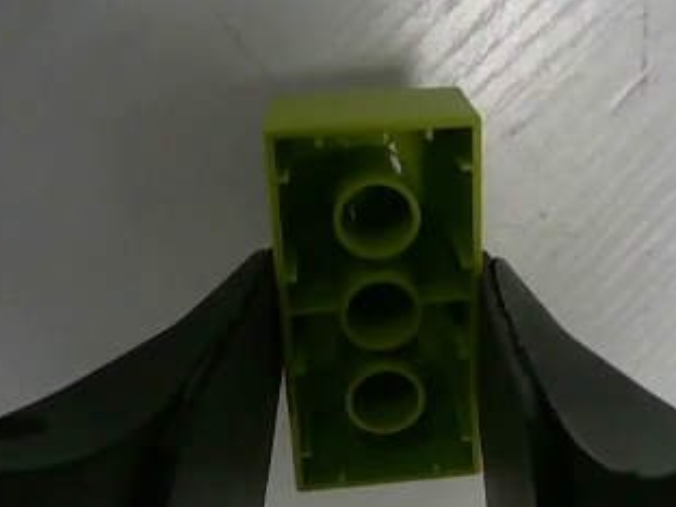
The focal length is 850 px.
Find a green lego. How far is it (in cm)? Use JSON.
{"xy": [378, 167], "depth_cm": 12.9}
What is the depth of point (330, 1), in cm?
15.1
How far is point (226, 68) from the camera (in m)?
0.15
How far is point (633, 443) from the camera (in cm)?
7.1
